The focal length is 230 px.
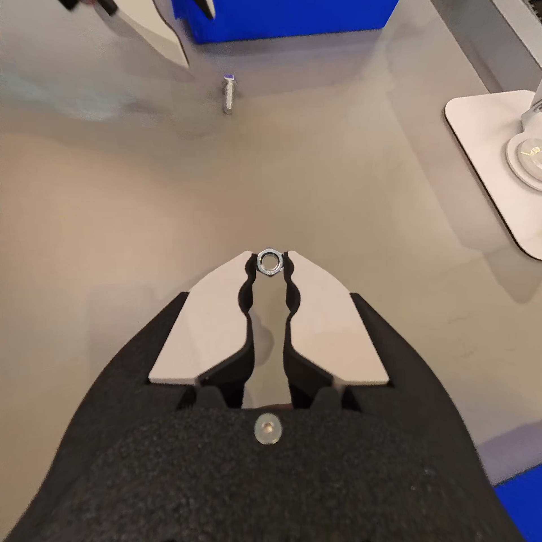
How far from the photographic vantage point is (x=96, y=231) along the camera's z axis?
0.661ft

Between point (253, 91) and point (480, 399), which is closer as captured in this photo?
point (480, 399)

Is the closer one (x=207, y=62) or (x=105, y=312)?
(x=105, y=312)

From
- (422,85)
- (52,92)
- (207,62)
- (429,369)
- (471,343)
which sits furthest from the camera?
(422,85)

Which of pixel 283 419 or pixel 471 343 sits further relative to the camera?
pixel 471 343

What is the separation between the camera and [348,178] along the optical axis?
248 millimetres

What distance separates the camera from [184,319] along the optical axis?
3.20 inches

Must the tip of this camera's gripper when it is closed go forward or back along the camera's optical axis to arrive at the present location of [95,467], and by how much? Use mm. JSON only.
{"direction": "back", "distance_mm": 100}

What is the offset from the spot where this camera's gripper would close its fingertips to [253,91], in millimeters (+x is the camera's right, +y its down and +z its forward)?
(-20, -200, 122)

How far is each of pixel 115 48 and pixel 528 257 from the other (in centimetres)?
51.4

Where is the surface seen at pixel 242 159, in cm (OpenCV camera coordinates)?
(-3.0, -11.7, 23.9)

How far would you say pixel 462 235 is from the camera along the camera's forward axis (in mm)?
244

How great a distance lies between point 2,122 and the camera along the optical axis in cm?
21.8

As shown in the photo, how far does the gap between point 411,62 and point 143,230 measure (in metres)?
0.41

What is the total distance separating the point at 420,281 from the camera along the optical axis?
8.82 inches

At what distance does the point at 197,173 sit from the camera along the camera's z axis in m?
0.23

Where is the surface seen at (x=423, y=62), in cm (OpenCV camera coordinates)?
(20.9, -28.7, 31.3)

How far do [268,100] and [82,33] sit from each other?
0.22m

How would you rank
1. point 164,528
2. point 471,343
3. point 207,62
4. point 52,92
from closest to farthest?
point 164,528
point 471,343
point 52,92
point 207,62

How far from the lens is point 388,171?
0.26 m

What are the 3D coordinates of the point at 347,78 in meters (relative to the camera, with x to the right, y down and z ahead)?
(0.097, -0.244, 0.289)

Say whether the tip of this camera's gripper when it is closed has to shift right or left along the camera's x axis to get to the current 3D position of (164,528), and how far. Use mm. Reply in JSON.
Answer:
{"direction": "left", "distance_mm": 17}

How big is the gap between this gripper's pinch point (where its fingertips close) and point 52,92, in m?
0.30

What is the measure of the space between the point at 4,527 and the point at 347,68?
52.3cm

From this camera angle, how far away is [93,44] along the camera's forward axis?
0.26 m

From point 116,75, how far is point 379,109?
0.30 metres

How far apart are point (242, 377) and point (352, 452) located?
0.124 feet
